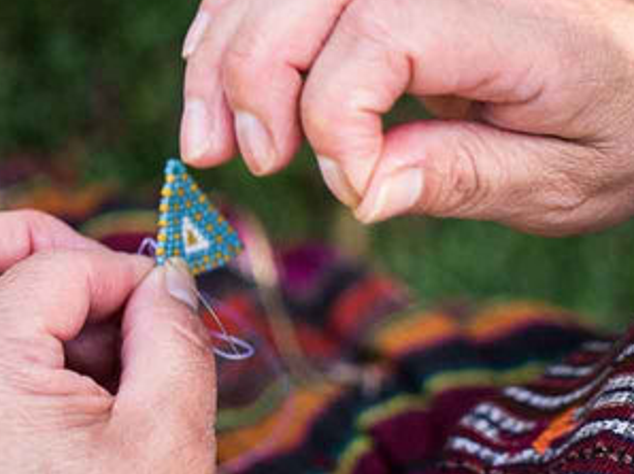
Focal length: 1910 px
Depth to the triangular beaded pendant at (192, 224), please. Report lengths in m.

0.453 metres.

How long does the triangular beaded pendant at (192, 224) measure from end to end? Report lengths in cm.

2.6 centimetres.

